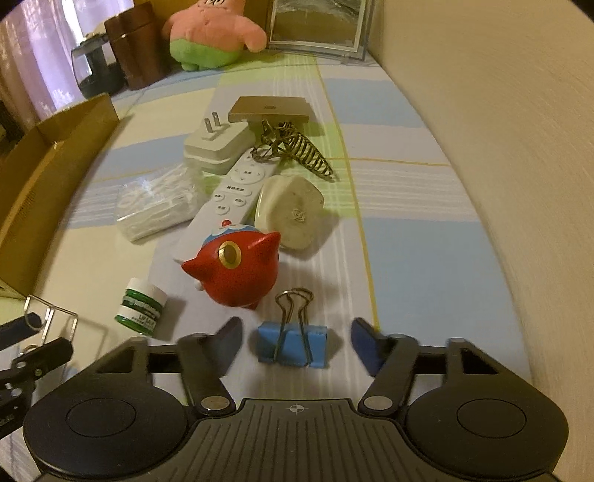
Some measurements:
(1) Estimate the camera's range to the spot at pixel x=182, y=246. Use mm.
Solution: 193mm.
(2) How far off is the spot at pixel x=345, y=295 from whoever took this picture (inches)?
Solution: 7.4in.
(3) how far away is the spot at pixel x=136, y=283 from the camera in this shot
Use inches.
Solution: 6.5in.
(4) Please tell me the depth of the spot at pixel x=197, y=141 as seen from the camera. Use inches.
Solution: 9.9in.
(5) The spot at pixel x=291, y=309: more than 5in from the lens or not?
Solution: Yes.
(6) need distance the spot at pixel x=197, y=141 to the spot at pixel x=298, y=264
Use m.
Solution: 0.167m.
